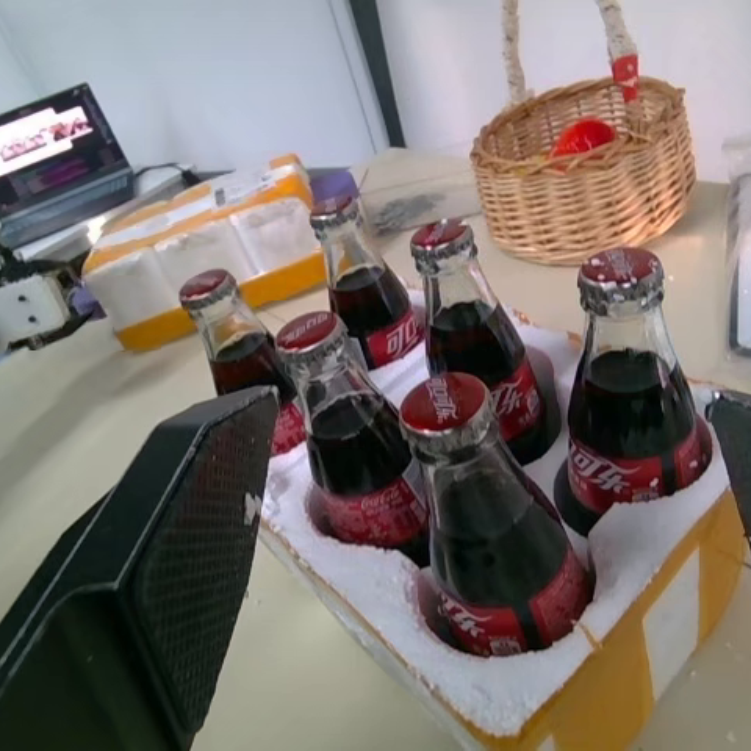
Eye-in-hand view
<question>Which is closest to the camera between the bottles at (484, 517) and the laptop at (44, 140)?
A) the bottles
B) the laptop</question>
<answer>A</answer>
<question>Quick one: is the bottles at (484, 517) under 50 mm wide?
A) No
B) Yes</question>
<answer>B</answer>
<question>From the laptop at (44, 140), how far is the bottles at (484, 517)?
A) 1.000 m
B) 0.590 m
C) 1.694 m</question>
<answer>C</answer>
